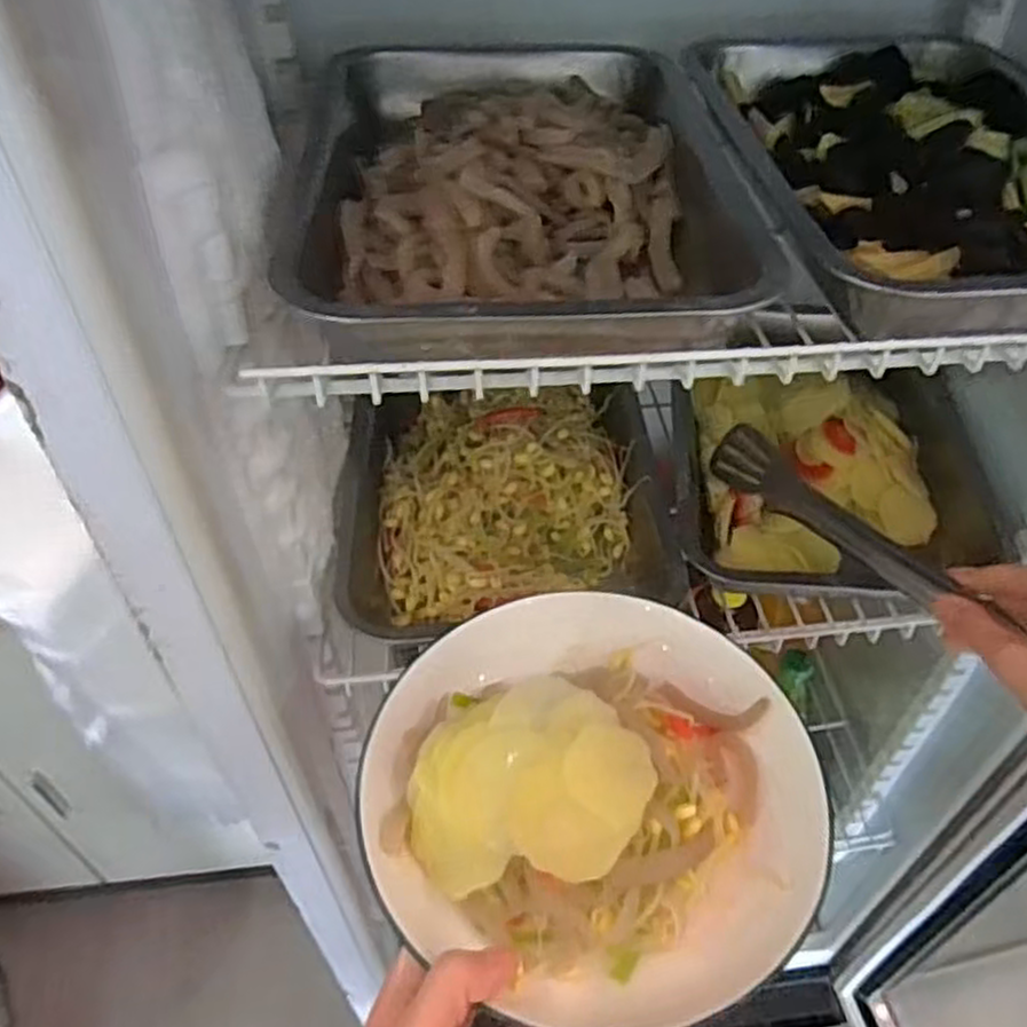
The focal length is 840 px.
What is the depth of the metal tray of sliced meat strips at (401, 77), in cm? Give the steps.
Opposite edges: (269, 268), (785, 255)
Actual size ≈ 27.5 cm
Apparent size = sqrt((785 - 269)^2 + (268 - 255)^2) = 516 px
Depth = focal length * actual size / apparent size = 840 * 27.5 / 516 = 44.8 cm
